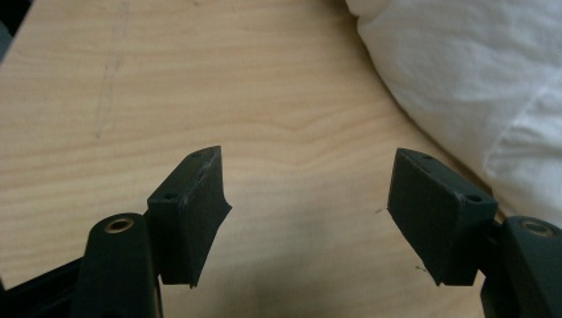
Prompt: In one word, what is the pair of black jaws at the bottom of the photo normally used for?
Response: Gripping

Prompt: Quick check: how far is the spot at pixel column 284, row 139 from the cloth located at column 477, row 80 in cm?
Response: around 11.0 cm

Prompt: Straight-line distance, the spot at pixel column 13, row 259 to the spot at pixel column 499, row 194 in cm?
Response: around 25.0 cm

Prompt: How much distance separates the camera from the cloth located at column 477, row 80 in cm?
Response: around 15.3 cm

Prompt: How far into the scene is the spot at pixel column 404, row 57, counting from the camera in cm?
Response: around 18.4 cm

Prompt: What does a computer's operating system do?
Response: It manages the computer's hardware and lets other programs run.

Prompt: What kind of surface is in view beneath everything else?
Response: A light wood-grain surface

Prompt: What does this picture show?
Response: A robot gripper's two black fingers are held open above a pale wooden surface, with white fabric at the upper right.

